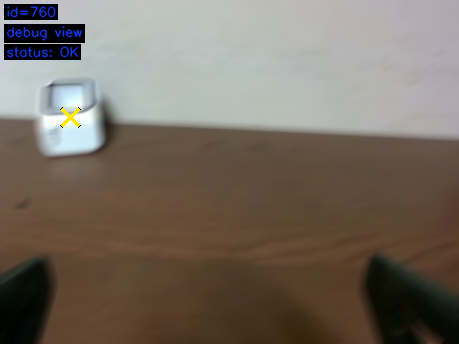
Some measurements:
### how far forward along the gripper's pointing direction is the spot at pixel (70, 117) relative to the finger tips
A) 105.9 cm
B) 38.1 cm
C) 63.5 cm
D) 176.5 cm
B) 38.1 cm

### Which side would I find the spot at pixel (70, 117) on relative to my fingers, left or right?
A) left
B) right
A) left

